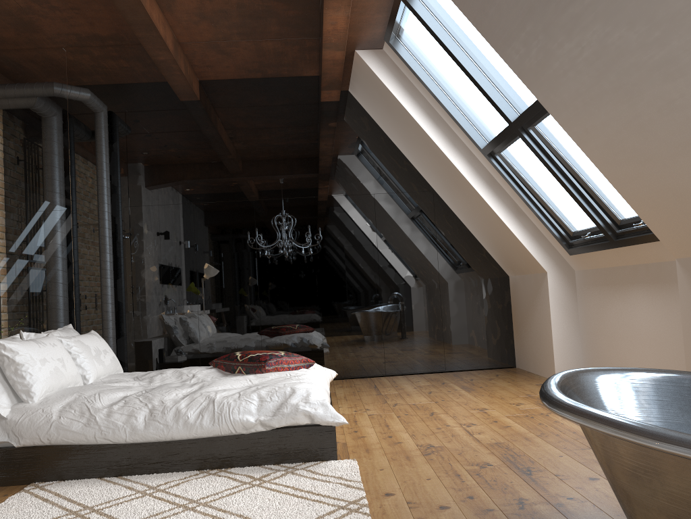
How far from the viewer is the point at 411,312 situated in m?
6.57

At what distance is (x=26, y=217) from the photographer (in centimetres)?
469

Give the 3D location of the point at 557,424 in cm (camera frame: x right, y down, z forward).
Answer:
(136, 105, 383)

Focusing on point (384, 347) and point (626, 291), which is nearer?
point (626, 291)

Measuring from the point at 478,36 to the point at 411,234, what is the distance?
9.04 feet

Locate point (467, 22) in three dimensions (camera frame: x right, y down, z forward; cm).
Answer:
(86, -165, 418)

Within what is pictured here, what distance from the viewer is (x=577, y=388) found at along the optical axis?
197 centimetres

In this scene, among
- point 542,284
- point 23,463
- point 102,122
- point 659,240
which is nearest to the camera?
point 23,463

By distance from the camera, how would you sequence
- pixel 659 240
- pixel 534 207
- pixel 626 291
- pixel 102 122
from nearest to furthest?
pixel 659 240, pixel 626 291, pixel 534 207, pixel 102 122

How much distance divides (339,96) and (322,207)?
1222 millimetres

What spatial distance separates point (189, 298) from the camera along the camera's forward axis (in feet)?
21.2

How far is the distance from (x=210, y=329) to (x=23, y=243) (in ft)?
7.50

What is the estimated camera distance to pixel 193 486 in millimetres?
2955

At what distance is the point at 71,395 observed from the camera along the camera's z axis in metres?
3.45

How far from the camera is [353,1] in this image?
4662 mm

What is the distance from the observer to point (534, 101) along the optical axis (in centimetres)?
419

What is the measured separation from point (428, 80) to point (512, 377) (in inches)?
116

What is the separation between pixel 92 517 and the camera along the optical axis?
102 inches

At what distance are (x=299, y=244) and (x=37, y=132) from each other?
9.02 feet

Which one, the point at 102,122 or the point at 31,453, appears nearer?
the point at 31,453

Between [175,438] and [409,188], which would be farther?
[409,188]

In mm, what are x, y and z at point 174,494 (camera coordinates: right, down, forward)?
(-814, 1116, 2847)

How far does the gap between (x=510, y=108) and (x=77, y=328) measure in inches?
192
